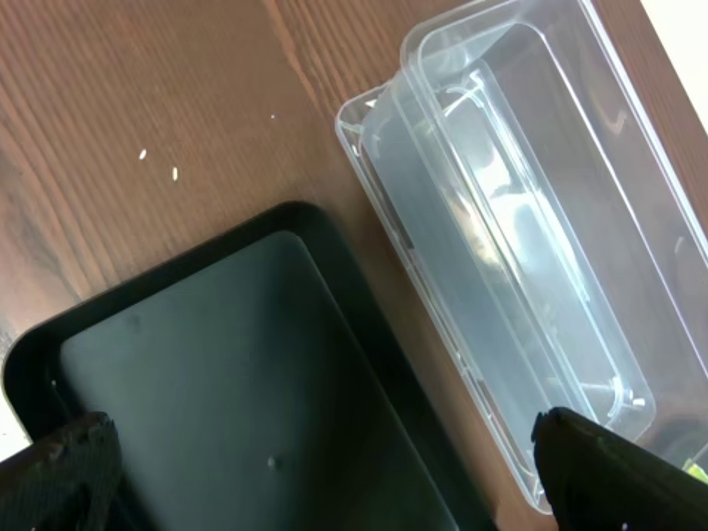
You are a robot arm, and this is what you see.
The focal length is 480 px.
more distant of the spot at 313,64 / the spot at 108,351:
The spot at 313,64.
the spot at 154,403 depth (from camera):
0.268 m.
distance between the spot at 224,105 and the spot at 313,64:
0.072 m.
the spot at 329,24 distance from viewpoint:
0.343 m.
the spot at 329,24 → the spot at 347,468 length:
0.306 m.
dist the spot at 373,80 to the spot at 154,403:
0.263 m.
